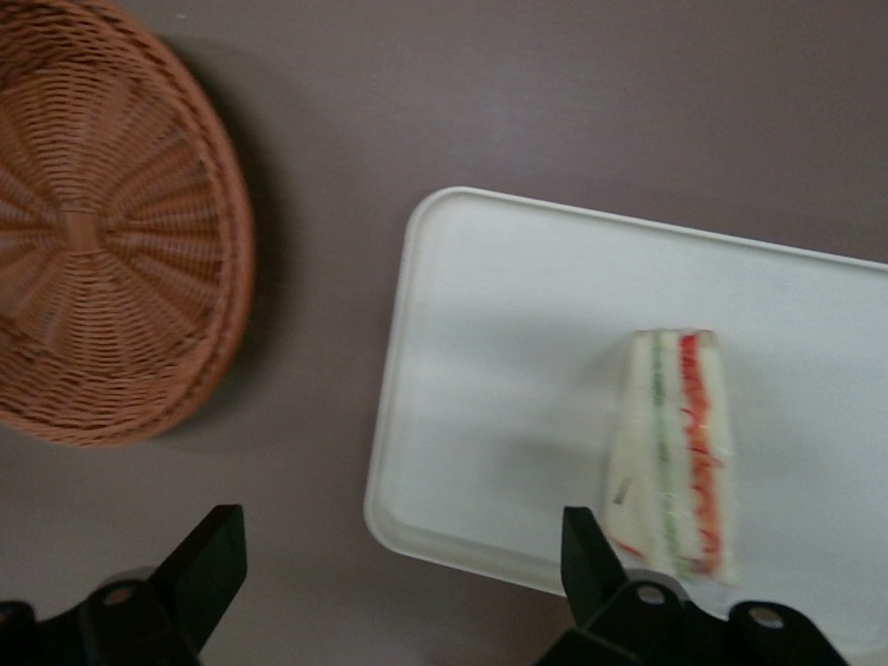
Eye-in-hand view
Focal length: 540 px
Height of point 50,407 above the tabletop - 3.8 centimeters
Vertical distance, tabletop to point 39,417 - 4.5 centimeters
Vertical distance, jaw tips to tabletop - 20.6 centimeters
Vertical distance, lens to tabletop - 34.9 centimeters
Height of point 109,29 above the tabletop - 5.8 centimeters
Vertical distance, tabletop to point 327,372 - 0.0 centimeters
